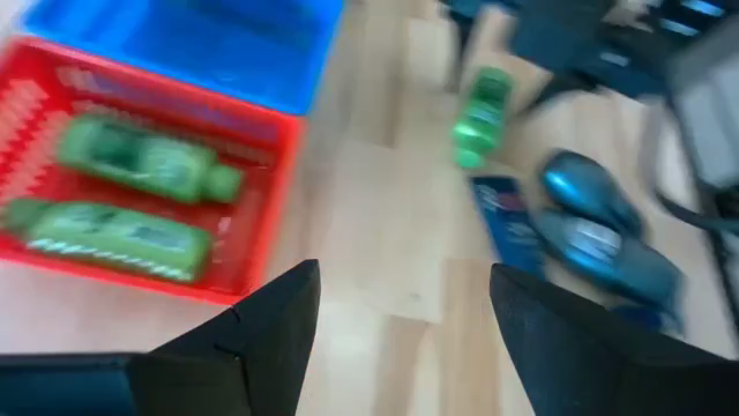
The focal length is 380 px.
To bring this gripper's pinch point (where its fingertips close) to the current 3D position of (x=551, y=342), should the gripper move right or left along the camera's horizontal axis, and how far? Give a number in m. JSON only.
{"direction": "right", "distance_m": 0.027}

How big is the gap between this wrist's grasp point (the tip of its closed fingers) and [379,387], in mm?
147

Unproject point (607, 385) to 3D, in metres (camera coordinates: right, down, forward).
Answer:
(0.039, 0.029, 0.061)

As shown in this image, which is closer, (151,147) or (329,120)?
(151,147)

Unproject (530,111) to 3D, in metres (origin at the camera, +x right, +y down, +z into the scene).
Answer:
(0.139, -0.088, 0.326)

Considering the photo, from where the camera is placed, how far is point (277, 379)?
0.07 metres

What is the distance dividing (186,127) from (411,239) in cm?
16.6

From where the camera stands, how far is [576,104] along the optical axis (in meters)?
0.38

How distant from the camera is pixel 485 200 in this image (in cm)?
29.2

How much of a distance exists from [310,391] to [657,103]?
0.47 m

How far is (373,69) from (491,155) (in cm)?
12.5

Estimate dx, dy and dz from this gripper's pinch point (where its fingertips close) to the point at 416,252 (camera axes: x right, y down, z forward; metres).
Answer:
(0.021, 0.010, 0.158)

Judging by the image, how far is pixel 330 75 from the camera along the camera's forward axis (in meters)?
0.30

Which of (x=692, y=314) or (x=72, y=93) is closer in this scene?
(x=72, y=93)

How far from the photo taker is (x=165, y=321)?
8.24 inches

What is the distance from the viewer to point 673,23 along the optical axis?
9.53 inches

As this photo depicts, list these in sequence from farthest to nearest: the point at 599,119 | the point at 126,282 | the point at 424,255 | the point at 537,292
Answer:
the point at 599,119, the point at 424,255, the point at 126,282, the point at 537,292

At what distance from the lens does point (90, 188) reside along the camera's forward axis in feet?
0.72

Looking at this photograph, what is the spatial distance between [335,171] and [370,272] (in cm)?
7.7

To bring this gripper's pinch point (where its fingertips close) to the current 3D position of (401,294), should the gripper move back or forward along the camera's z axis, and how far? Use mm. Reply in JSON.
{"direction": "forward", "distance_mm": 144}

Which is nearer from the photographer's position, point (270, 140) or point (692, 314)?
point (270, 140)

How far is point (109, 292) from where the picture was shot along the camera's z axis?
0.21 metres

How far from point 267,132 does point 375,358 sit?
0.15 m

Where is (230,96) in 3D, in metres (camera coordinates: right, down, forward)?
(-0.080, -0.065, 0.209)

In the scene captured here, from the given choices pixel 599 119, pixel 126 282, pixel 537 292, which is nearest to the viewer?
pixel 537 292

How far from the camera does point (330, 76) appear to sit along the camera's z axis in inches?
11.99

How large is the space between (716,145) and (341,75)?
1.368ft
